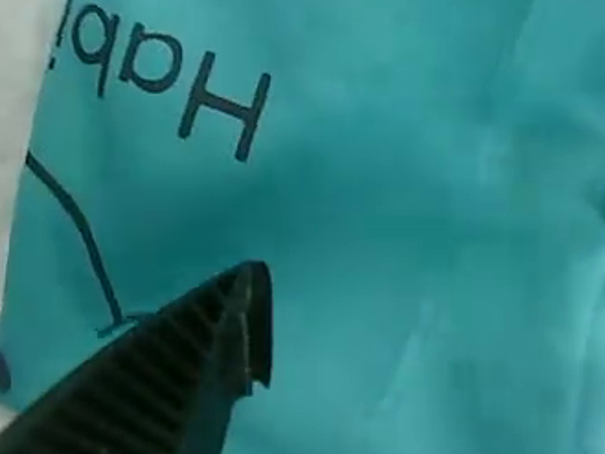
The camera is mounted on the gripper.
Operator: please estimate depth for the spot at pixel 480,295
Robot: About 18.1 cm
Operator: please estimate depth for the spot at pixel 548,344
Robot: About 17.4 cm
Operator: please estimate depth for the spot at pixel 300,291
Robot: About 19.4 cm
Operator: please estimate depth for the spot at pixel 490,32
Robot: About 17.3 cm
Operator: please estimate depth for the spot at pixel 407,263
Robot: About 18.6 cm
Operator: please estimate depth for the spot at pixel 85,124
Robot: About 20.5 cm
